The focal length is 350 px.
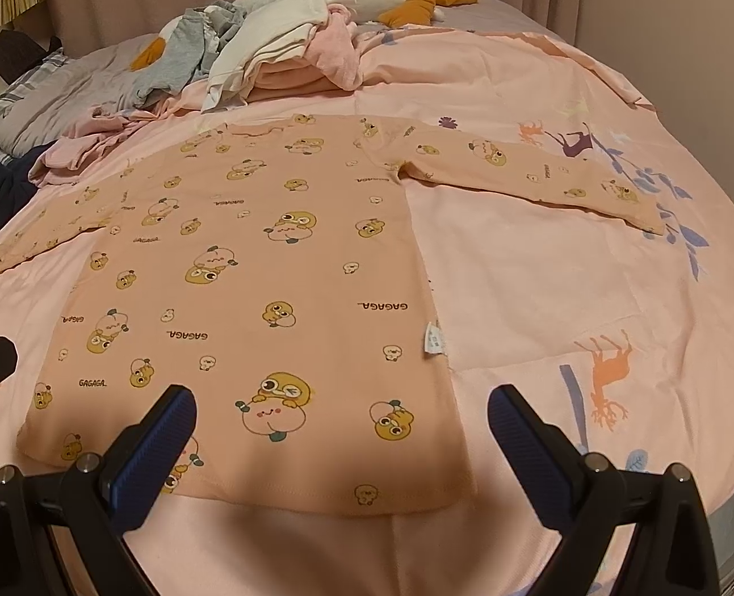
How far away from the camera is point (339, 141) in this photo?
16.03 inches

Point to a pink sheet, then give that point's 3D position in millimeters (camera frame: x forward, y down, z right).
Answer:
(600, 287), at (256, -8, 205)

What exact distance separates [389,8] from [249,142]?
1.852 feet

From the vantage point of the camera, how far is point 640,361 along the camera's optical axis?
0.688ft

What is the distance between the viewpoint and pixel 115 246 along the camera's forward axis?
0.309 meters

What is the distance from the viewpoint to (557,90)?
1.551 feet

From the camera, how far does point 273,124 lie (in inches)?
17.60

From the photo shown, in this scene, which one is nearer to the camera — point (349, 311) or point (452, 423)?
point (452, 423)

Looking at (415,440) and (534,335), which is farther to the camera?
(534,335)

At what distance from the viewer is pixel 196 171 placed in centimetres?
38.6

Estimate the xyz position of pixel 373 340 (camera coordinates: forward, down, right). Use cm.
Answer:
(23.6, 2.9, 0.4)

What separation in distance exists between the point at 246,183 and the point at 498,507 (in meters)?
0.381

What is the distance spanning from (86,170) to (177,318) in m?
0.444

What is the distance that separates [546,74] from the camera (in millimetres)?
486

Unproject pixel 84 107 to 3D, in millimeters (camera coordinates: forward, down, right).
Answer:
(526, -452, -663)

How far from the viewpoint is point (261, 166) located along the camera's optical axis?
381 mm

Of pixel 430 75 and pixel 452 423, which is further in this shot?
pixel 430 75

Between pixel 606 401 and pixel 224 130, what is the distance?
0.556 meters
